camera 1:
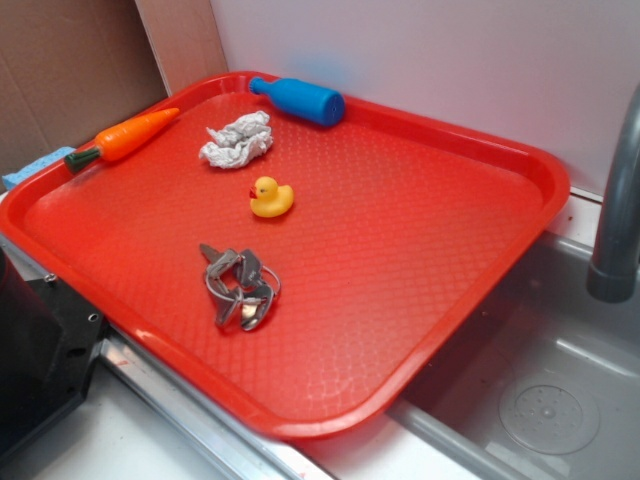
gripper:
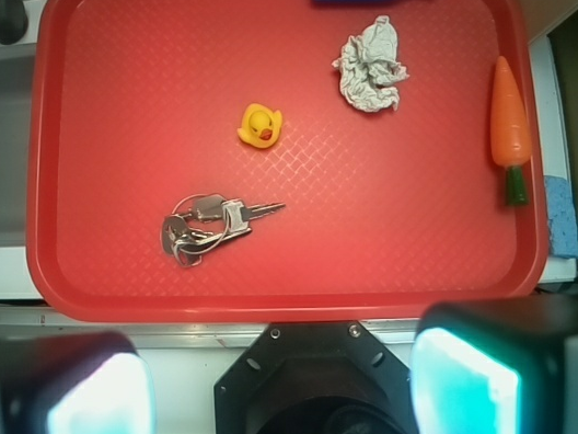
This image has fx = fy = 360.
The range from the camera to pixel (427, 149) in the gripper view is 30.0 cm.
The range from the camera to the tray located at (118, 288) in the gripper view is 28.5 cm.
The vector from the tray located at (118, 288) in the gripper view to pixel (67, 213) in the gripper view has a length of 7.7 cm.
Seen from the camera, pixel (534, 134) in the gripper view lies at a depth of 28.6 cm.
